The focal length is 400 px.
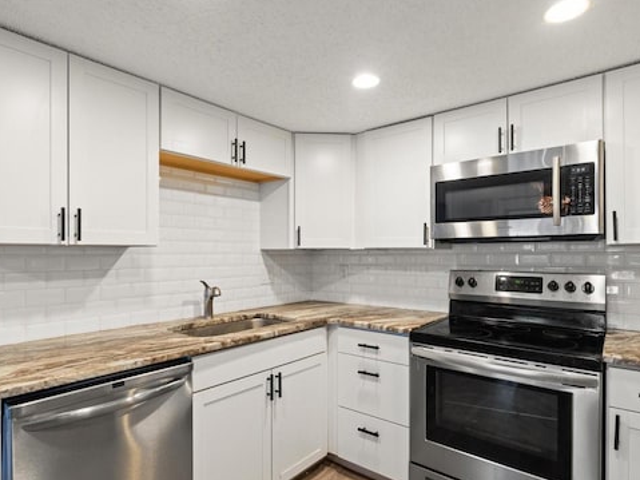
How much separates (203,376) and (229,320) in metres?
0.82

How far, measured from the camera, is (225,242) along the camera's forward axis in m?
2.85

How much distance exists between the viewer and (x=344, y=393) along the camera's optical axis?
2.48 meters

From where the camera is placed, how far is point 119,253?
7.31 ft

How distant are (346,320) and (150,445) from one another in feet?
4.24

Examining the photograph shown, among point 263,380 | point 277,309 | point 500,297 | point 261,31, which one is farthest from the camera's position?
point 277,309

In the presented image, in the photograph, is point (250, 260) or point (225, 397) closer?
point (225, 397)

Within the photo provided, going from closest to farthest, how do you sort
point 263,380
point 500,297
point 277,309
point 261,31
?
point 261,31
point 263,380
point 500,297
point 277,309

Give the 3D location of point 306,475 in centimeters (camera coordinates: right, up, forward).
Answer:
(-9, -148, 243)

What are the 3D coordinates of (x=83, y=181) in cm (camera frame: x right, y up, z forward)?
(-109, 27, 179)

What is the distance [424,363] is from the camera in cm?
211

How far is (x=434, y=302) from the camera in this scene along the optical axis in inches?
113

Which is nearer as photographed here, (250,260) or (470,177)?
(470,177)

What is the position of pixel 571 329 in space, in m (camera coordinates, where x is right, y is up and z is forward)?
(1.36, -0.49, 2.20)

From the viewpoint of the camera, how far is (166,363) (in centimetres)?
165

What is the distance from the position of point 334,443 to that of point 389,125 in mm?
2173

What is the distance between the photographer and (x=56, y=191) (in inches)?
67.2

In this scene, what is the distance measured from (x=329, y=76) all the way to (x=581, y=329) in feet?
6.25

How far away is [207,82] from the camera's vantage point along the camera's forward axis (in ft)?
6.92

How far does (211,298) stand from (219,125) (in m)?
1.11

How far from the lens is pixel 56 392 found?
4.30 feet

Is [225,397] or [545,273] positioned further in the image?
[545,273]

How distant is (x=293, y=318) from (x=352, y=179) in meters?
1.16
